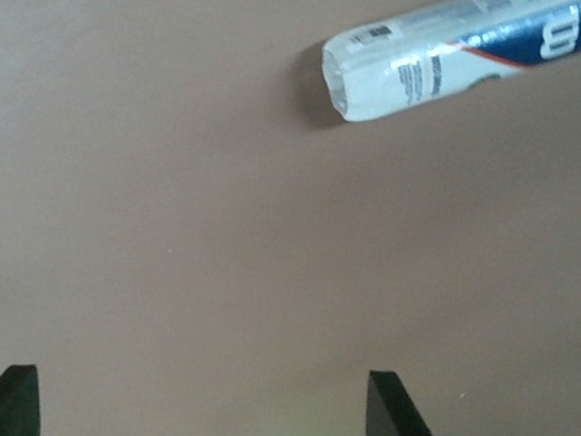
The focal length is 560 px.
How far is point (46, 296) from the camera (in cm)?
53.6
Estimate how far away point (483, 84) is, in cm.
52.5
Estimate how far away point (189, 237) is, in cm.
53.6
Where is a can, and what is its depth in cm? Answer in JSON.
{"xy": [389, 65], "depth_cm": 43.2}
